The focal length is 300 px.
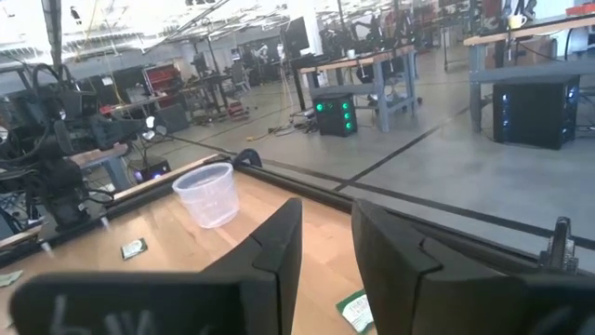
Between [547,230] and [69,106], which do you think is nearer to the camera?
[69,106]

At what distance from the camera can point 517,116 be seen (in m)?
2.42

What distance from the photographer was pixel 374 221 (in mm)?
85

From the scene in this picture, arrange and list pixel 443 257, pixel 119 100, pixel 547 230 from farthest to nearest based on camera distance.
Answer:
1. pixel 119 100
2. pixel 547 230
3. pixel 443 257

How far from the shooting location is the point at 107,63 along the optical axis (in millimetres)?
4295

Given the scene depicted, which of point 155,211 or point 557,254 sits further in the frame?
point 155,211

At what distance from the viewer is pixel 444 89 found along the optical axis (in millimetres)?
3804

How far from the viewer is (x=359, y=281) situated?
328 mm

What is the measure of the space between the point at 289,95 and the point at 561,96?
3423 mm

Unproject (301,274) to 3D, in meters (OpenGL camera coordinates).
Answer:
(0.005, -0.129, -0.359)

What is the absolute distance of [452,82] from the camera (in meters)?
3.71

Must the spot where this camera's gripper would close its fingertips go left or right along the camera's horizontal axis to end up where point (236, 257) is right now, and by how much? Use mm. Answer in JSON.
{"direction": "left", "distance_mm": 24}

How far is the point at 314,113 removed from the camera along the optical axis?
13.870ft

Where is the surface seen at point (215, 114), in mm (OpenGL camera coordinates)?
(-1365, 858, -5010)

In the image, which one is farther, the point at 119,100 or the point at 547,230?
the point at 119,100

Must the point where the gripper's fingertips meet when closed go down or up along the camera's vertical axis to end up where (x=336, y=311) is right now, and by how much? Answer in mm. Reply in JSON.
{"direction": "down", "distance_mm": 126}

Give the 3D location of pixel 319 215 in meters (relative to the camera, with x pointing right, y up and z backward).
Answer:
(0.035, -0.077, -0.475)

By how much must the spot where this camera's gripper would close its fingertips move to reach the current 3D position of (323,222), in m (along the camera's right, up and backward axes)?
(0.028, -0.066, -0.343)

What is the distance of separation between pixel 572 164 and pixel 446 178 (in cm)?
77.0

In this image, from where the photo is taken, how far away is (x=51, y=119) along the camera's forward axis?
54.8cm

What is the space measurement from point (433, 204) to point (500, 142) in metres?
1.18

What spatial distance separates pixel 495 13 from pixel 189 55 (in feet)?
13.15

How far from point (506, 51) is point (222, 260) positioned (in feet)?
11.50

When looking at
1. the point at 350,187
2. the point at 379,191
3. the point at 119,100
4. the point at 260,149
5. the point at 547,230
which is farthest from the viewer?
the point at 119,100

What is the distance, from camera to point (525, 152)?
7.392ft

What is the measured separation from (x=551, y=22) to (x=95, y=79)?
17.083ft

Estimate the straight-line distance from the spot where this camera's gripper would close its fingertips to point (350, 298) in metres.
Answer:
0.23
